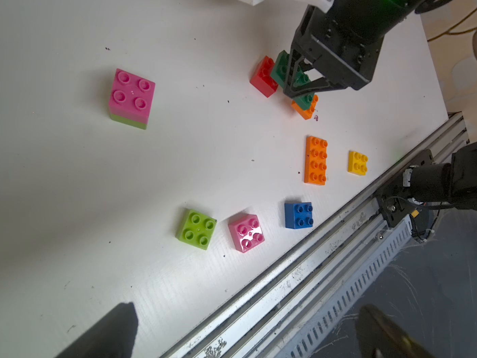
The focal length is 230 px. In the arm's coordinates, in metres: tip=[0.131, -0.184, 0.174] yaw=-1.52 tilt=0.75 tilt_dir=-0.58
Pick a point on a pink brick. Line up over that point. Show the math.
Pink brick: pixel (133, 90)
Where the gripper would land: (170, 255)
Error right in the image: about -0.043 m
Error up in the image: about 0.139 m
Image right, in the arm's axes = (cos(yaw), sin(yaw)) = (cos(-1.52), sin(-1.52)) = (0.051, -0.999)
Image up, in the arm's axes = (-sin(yaw), cos(yaw)) = (0.999, 0.051)
Move = error right * image right + error up * image up = -0.043 * (0.051, -0.999) + 0.139 * (0.999, 0.051) = (0.137, 0.050) m
Goal = tip + move = (0.131, -0.184) + (0.137, 0.050) = (0.268, -0.134) m
Length of the move = sqrt(0.137^2 + 0.050^2) = 0.146 m
Already lined up (within 0.02 m)? 0.146 >= 0.02, so no
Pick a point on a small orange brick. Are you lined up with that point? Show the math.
Small orange brick: pixel (316, 145)
Where the gripper would land: (170, 255)
Error right in the image: about 0.195 m
Error up in the image: about 0.130 m
Image right, in the arm's axes = (cos(yaw), sin(yaw)) = (cos(-1.52), sin(-1.52)) = (0.051, -0.999)
Image up, in the arm's axes = (-sin(yaw), cos(yaw)) = (0.999, 0.051)
Move = error right * image right + error up * image up = 0.195 * (0.051, -0.999) + 0.130 * (0.999, 0.051) = (0.140, -0.188) m
Goal = tip + move = (0.131, -0.184) + (0.140, -0.188) = (0.271, -0.372) m
Length of the move = sqrt(0.140^2 + (-0.188)^2) = 0.234 m
Lined up (within 0.02 m)? 0.234 >= 0.02, so no
